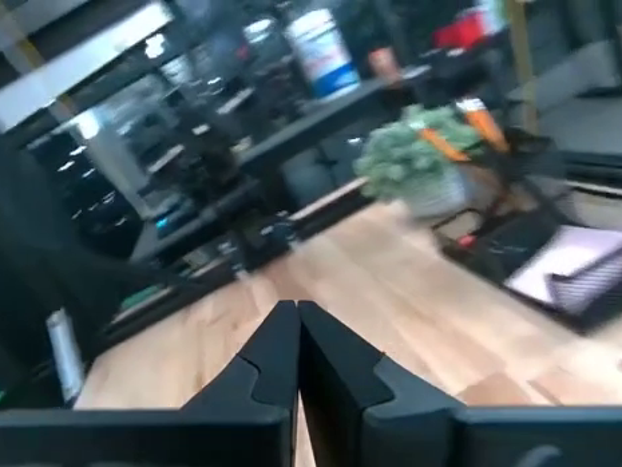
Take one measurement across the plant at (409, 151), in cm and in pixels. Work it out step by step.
True size ≈ 10.3 cm
Endpoints: (384, 126), (441, 183)
Size in the image = √((441 − 384)² + (183 − 126)²) = 81 px
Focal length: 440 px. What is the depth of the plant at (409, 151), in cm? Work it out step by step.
Depth = focal length × true size / size in the image = 440 × 10.3 / 81 = 56.0 cm
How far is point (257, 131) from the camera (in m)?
1.179
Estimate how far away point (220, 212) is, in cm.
74.4
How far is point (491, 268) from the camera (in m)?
0.389
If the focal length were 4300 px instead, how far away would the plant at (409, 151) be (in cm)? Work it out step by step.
Depth = focal length × true size / size in the image = 4300 × 10.3 / 81 = 546.8 cm
